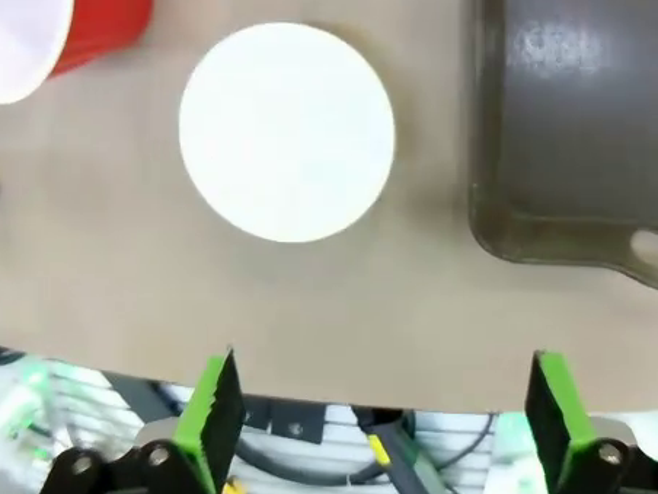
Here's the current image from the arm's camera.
the red cup seen at 35,3 camera range (inches): 8.0
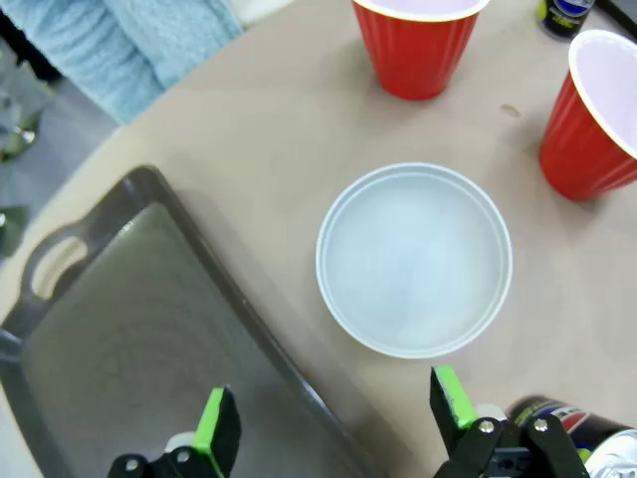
the bowl seen at 413,258 camera range (inches): 9.1
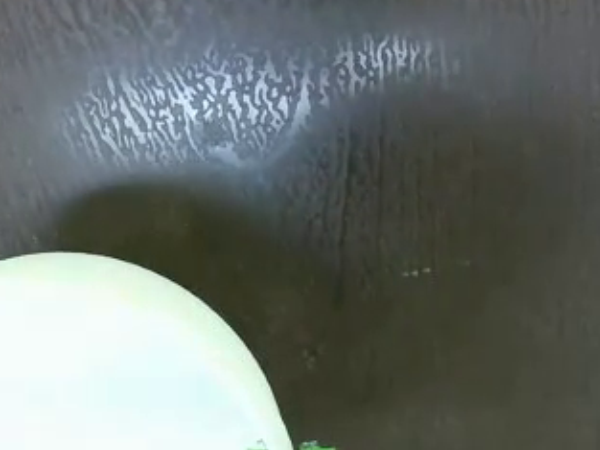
the white bowl seen at 43,399 camera range (inches): 5.8
